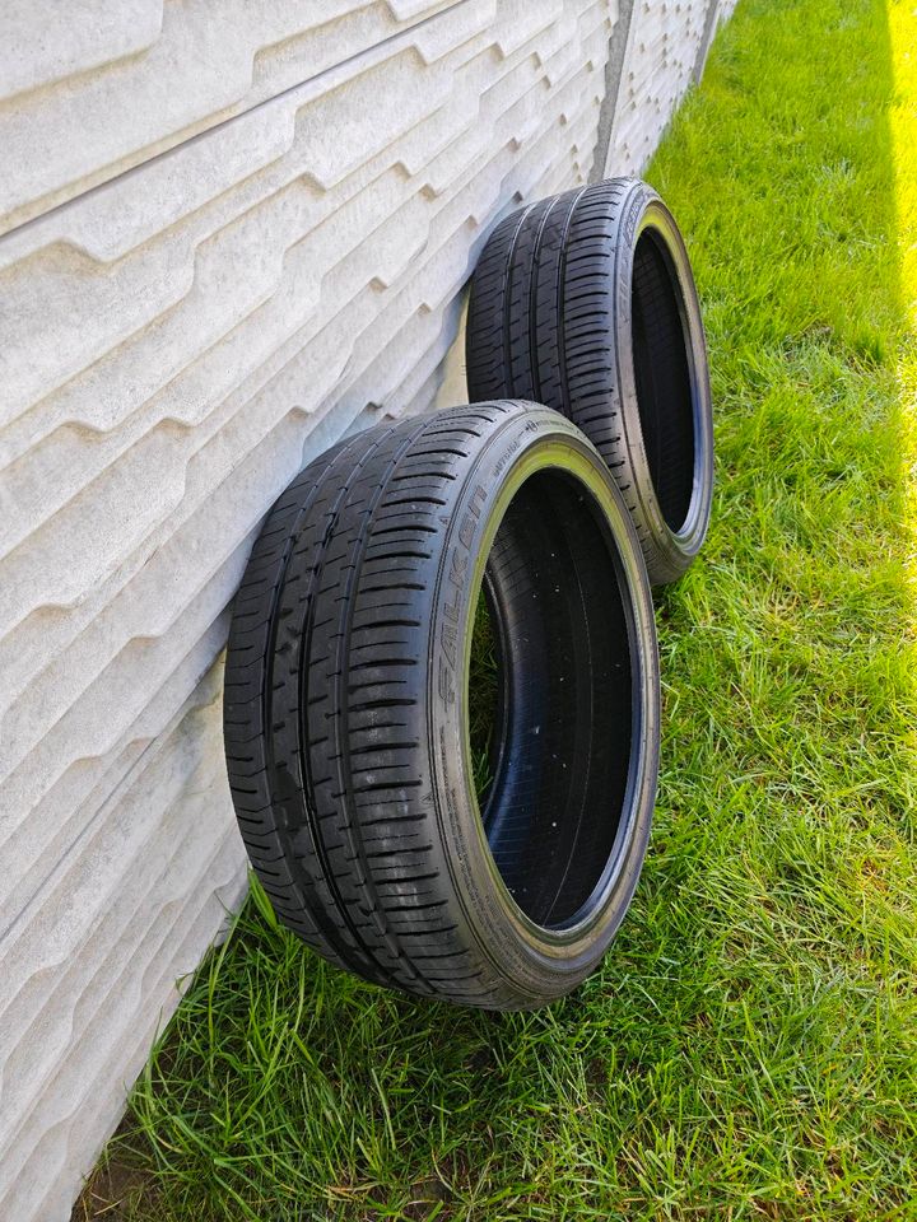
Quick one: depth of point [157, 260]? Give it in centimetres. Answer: 94
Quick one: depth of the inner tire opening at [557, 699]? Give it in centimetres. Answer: 153
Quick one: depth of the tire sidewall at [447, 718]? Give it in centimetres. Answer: 103
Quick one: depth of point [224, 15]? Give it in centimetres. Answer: 96
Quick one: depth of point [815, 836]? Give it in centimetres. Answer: 151
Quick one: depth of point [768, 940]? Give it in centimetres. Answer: 140
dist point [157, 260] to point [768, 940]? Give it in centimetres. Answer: 97
